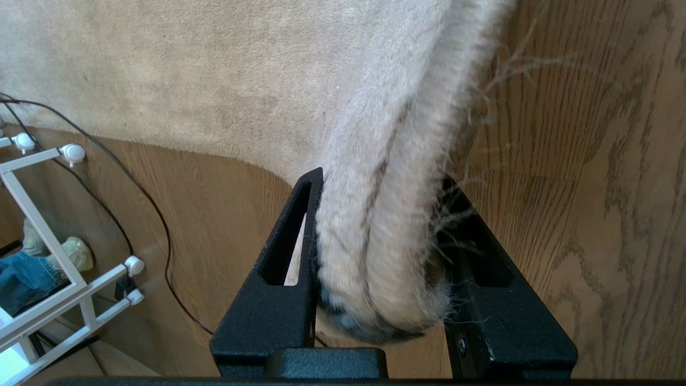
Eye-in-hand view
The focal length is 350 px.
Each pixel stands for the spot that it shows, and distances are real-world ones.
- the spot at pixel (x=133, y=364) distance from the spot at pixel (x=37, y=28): 1335 millimeters
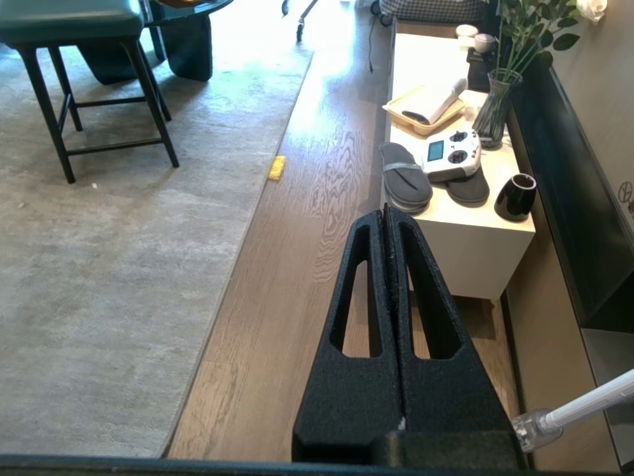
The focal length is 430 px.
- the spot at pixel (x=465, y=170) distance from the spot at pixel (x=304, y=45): 1901 millimeters
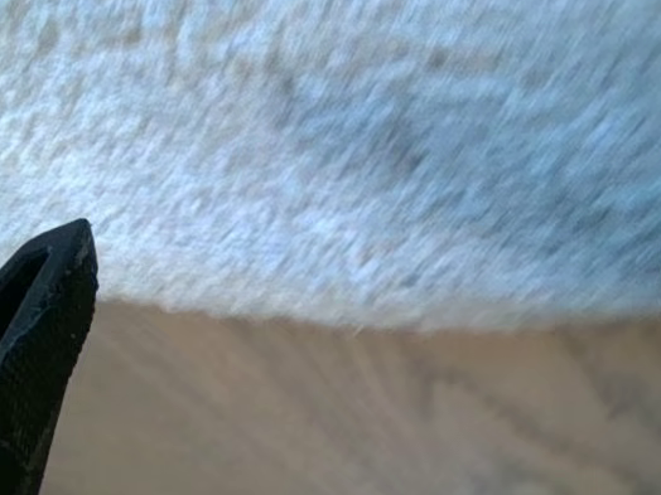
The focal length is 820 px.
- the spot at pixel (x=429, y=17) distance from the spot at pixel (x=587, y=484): 236 millimeters
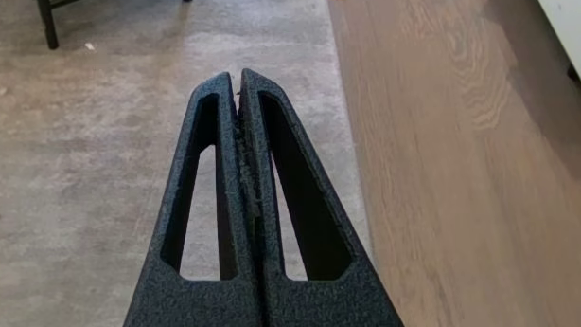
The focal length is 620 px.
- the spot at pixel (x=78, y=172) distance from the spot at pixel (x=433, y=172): 769 millimeters
